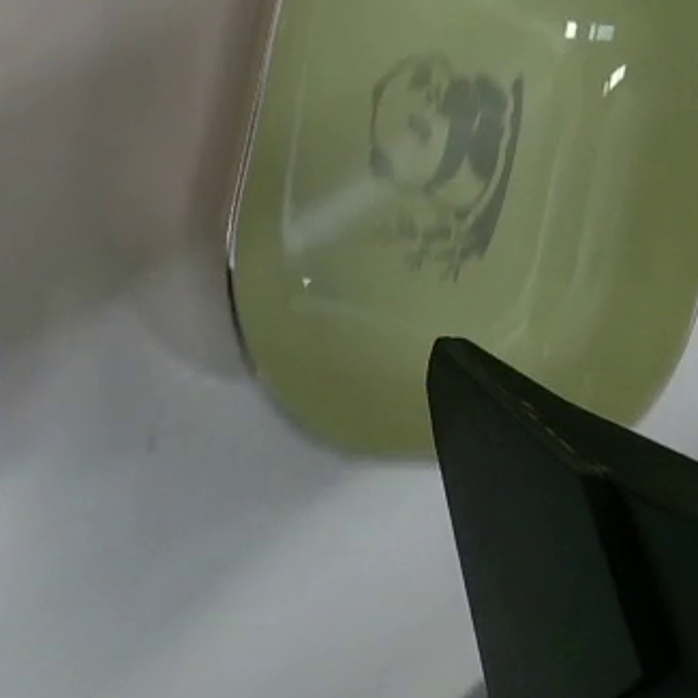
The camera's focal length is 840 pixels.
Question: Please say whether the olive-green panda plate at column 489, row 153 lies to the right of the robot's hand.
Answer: yes

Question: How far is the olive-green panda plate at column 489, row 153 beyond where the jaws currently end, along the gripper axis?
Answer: 8.7 centimeters

